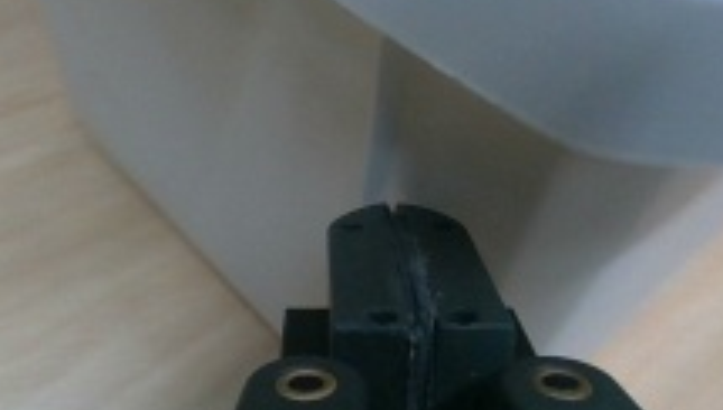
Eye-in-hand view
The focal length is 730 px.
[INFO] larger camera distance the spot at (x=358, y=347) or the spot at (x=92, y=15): the spot at (x=92, y=15)
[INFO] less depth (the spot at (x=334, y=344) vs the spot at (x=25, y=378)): the spot at (x=334, y=344)
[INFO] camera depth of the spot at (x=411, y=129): 10.0 centimetres
